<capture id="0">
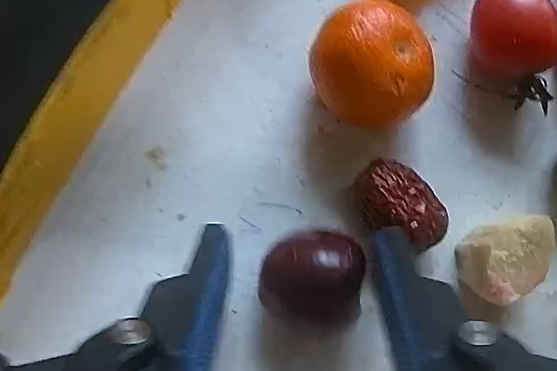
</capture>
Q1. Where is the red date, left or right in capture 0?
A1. Right.

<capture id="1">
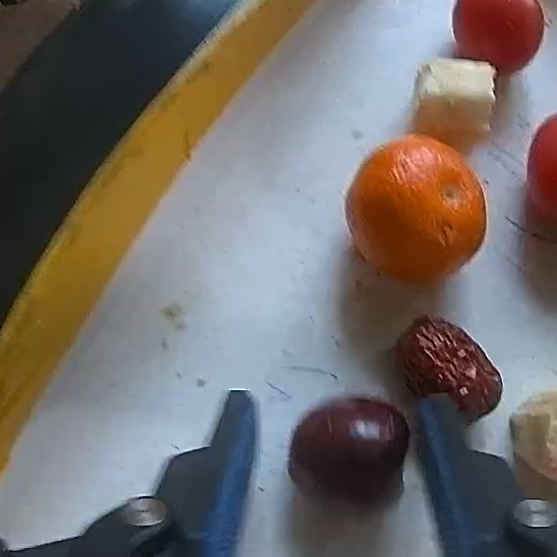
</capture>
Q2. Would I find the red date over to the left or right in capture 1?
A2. Right.

